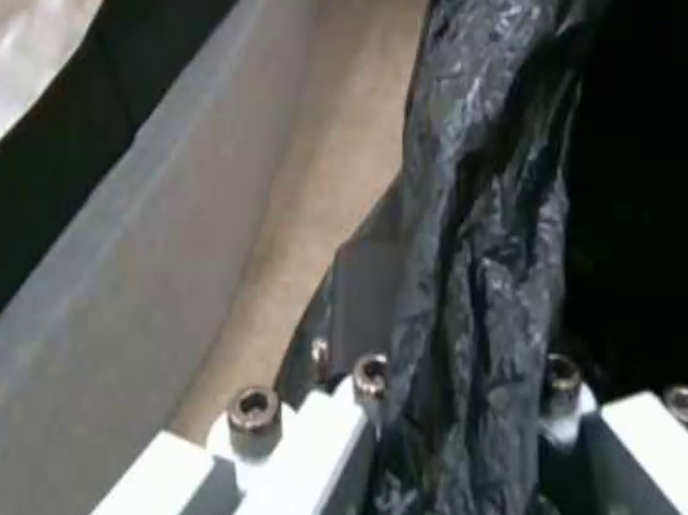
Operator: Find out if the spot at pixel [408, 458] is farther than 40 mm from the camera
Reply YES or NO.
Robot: YES
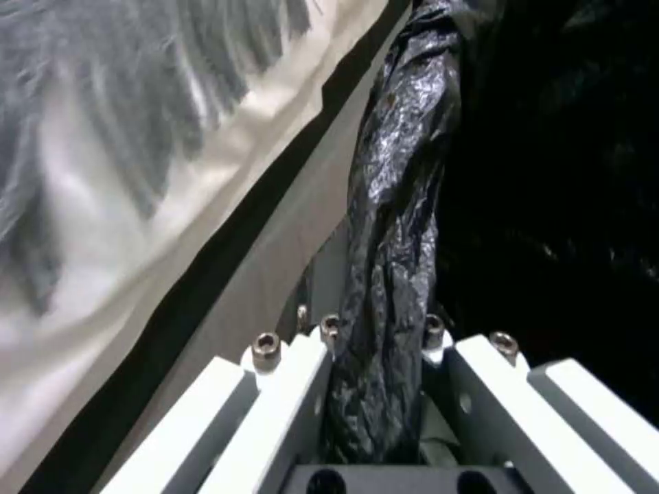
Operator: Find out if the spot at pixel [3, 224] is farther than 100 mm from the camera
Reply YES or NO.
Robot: YES
